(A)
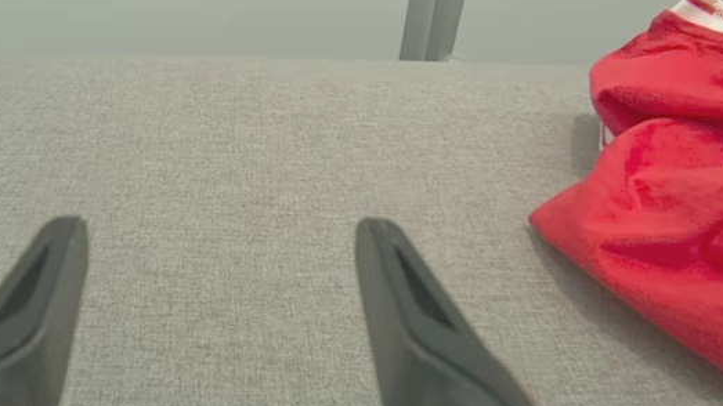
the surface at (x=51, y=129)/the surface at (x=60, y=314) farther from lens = the surface at (x=51, y=129)
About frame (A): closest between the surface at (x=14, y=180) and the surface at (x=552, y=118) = the surface at (x=14, y=180)
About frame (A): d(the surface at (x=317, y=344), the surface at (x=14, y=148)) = 7.7 inches
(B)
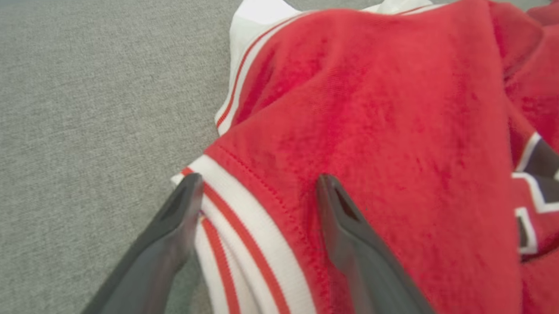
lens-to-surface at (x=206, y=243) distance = 3.8 inches
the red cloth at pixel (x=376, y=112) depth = 4.4 inches
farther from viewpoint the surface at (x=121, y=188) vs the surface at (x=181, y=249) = the surface at (x=121, y=188)
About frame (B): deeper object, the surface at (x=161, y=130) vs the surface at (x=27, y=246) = the surface at (x=161, y=130)
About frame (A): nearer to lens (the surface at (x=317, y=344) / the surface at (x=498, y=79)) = the surface at (x=317, y=344)
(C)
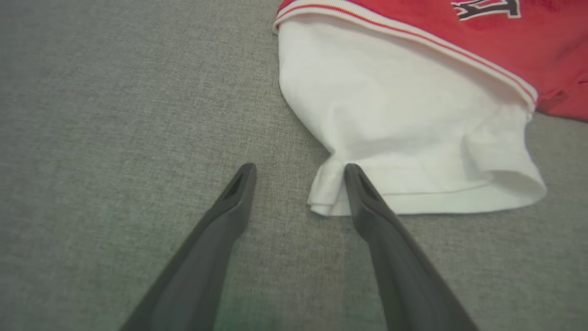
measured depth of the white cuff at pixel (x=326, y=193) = 3.8 inches
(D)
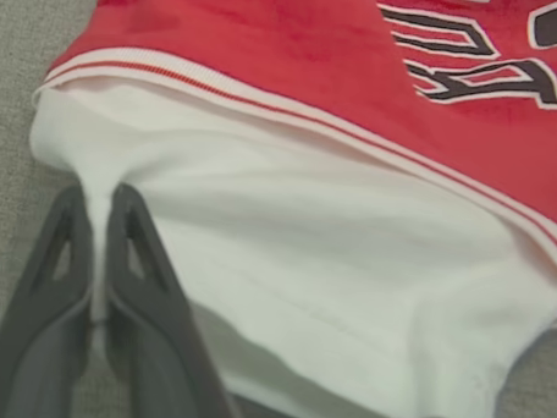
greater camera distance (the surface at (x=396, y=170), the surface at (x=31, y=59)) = the surface at (x=31, y=59)
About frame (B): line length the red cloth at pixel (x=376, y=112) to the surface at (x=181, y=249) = 3.3 inches
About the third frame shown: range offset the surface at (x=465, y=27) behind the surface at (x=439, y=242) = 1.6 inches
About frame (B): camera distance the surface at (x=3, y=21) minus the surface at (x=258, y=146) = 2.8 inches
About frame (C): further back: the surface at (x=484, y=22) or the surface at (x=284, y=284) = the surface at (x=484, y=22)
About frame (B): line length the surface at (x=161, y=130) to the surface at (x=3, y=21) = 5.9 inches
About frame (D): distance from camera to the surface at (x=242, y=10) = 7.8 inches
